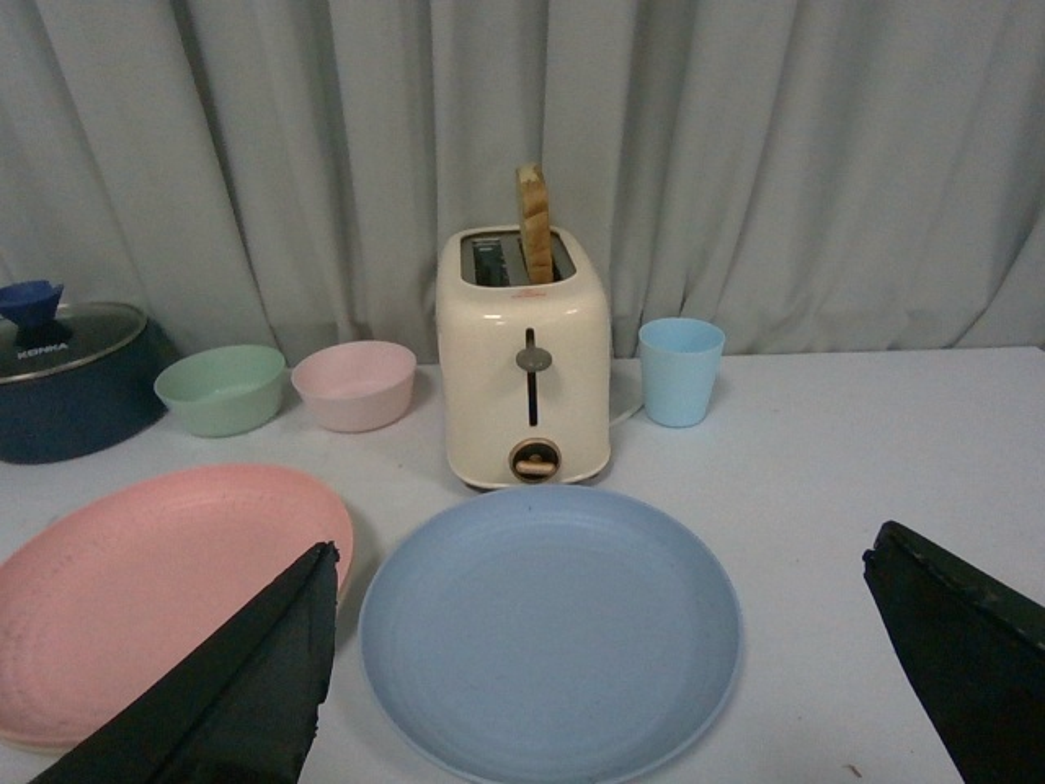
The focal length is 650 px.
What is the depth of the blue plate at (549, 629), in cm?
37.7
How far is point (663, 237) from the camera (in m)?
0.629
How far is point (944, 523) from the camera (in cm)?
48.8
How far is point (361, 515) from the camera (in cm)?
51.3
